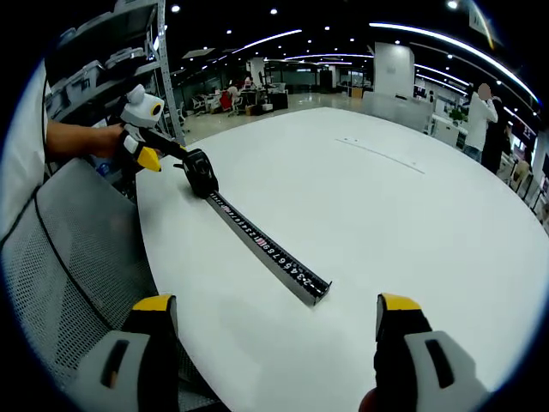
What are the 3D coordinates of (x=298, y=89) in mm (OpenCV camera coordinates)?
(737, -4213, 5190)

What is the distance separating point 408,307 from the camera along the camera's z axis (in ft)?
0.237

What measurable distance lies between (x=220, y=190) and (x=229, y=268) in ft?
0.591

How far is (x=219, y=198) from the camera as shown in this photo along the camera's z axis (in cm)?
30.8

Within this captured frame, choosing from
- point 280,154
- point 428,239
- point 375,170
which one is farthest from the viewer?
point 280,154

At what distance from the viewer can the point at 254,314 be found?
0.166 metres

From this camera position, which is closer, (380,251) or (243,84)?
(380,251)

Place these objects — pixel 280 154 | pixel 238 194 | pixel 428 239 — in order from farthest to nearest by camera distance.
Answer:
pixel 280 154 > pixel 238 194 > pixel 428 239

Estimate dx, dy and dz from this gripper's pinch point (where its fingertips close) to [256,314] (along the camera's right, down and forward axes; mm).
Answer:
(-26, 44, 41)

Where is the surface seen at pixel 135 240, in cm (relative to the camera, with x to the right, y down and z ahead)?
(-27.2, 5.4, 26.5)

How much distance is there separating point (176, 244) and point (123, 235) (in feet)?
0.391

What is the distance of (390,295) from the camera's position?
0.089m

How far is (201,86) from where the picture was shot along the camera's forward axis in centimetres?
453.0

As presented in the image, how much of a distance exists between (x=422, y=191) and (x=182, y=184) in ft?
1.775

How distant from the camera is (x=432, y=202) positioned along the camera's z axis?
268 millimetres

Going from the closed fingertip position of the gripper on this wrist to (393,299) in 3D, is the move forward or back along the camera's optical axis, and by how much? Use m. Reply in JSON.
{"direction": "back", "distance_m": 0.041}

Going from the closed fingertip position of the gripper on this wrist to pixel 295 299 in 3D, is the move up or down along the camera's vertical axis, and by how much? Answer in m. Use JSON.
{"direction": "down", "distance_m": 0.030}

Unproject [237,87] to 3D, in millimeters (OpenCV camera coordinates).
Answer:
(-1164, -3615, 4252)

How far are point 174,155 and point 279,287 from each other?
31.1cm

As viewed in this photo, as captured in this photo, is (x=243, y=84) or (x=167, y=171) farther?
(x=243, y=84)

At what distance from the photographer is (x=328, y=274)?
0.195 meters

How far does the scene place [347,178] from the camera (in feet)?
1.131

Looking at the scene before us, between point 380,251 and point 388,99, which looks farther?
point 388,99

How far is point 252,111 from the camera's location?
396.5 cm

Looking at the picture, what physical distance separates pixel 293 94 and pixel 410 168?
6.185 metres

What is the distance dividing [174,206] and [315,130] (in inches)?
20.55

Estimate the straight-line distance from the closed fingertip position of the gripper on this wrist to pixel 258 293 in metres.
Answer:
0.069
